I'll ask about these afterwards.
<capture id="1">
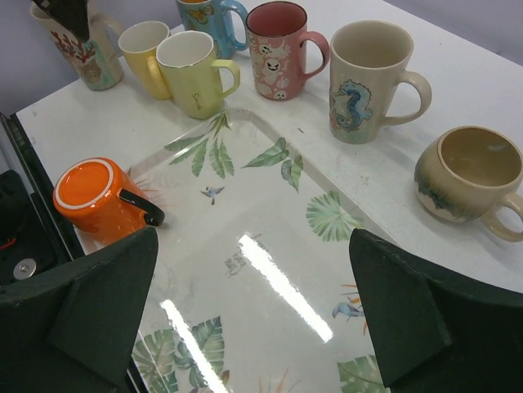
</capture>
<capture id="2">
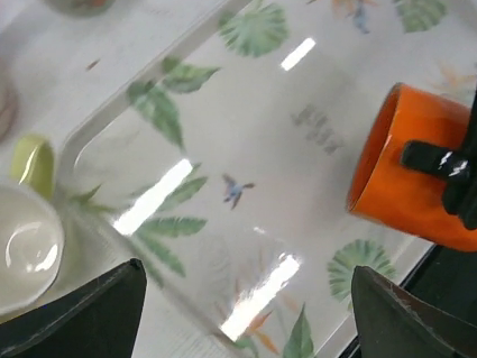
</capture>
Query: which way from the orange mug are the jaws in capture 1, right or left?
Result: Right.
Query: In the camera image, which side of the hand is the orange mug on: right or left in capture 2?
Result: Right.
